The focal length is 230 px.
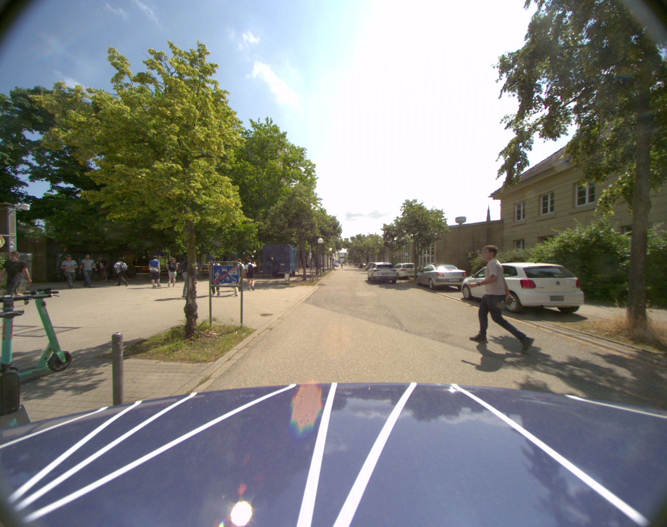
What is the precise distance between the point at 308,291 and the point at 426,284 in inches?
273

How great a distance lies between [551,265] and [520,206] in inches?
583

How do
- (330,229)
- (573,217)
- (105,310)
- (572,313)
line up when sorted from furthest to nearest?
(330,229)
(573,217)
(105,310)
(572,313)

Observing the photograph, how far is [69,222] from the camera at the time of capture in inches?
676

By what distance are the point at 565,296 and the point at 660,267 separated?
4.79 m

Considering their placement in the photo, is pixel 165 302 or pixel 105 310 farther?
pixel 165 302

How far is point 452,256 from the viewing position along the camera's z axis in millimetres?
21662

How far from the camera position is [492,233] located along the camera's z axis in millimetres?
21391

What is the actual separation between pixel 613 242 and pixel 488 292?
8908 mm

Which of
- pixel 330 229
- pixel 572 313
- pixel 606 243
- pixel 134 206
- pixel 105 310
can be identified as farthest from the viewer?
pixel 330 229

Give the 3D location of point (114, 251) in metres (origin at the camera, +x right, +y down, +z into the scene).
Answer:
(-20.28, -1.37, 21.53)

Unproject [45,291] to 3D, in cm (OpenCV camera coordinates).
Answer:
(-1543, 134, 1247)

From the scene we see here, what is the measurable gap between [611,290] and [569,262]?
1511mm

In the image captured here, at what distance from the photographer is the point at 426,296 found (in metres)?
11.5

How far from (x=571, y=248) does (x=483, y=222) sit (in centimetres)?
1326

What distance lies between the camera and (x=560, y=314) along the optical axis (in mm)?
6663

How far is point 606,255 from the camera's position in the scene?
8852 mm

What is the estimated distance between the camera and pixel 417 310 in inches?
318

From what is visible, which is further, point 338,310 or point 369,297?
point 369,297

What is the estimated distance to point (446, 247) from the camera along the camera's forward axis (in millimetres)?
21636

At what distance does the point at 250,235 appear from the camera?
64.7ft

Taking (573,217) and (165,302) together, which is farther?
(573,217)

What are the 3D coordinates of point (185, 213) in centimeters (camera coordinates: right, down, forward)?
(-296, -104, 463)
